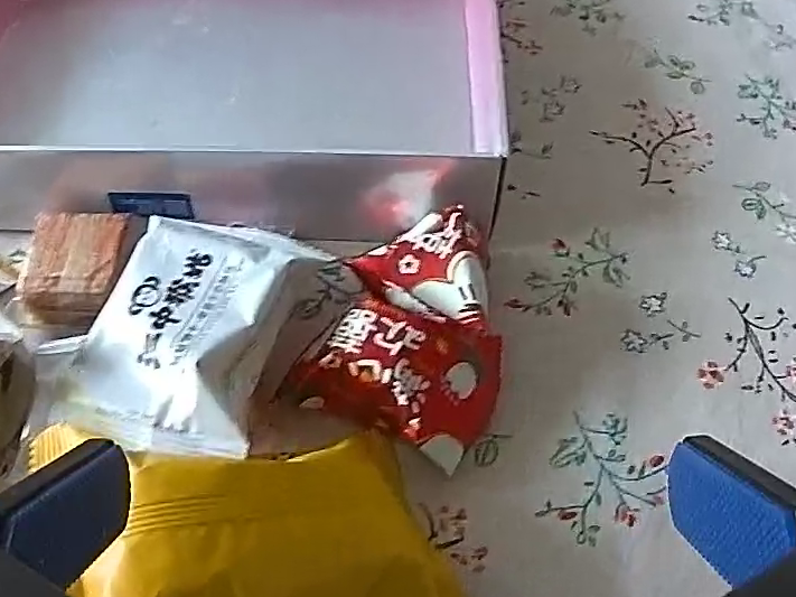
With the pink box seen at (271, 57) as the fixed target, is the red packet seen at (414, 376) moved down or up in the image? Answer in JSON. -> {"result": "up"}
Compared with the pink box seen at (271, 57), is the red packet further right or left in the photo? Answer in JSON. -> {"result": "right"}
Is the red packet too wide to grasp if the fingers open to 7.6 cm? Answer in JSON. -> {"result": false}
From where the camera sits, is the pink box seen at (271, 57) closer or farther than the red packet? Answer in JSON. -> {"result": "farther"}
